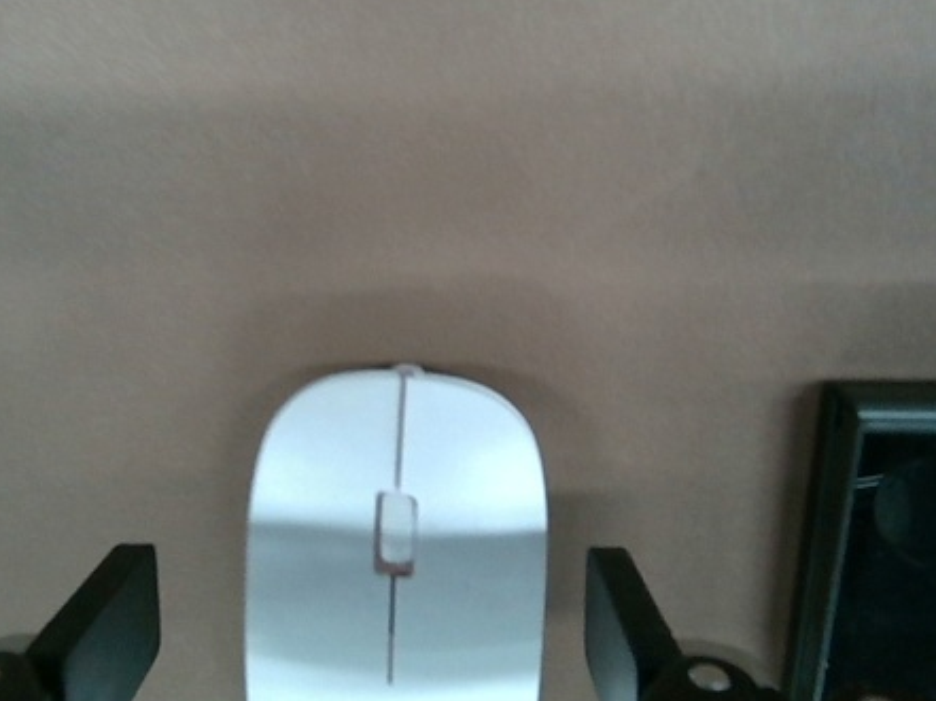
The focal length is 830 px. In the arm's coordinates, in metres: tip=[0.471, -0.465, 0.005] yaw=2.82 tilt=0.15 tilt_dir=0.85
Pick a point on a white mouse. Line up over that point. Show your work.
White mouse: pixel (400, 591)
Where the gripper would land: (371, 602)
Error right in the image ≈ 0.008 m
Error up in the image ≈ 0.009 m
Image right, in the arm's axes = (cos(yaw), sin(yaw)) = (cos(2.82), sin(2.82)) = (-0.949, 0.316)
Image up, in the arm's axes = (-sin(yaw), cos(yaw)) = (-0.316, -0.949)
Move = error right · image right + error up · image up = 0.008 · (-0.949, 0.316) + 0.009 · (-0.316, -0.949) = (-0.010, -0.006) m
New position = tip + move = (0.471, -0.465) + (-0.010, -0.006) = (0.461, -0.471) m
Length of the move = √((-0.010)² + (-0.006)²) = 0.012 m
Lined up before the move (within 0.02 m)? 0.012 < 0.02, so yes
